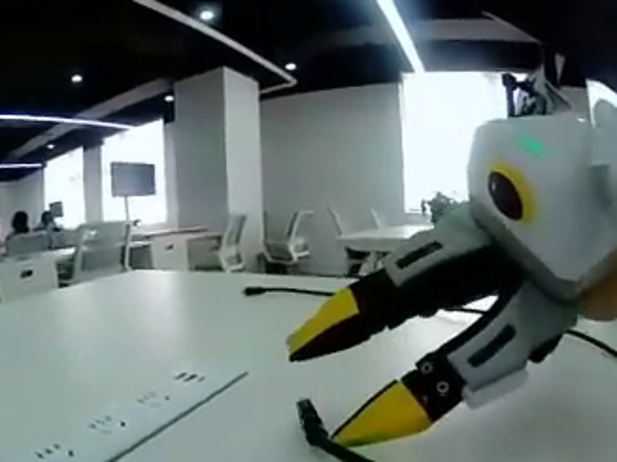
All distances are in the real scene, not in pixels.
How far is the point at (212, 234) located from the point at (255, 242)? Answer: 91 cm
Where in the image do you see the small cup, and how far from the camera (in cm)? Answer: small cup not visible
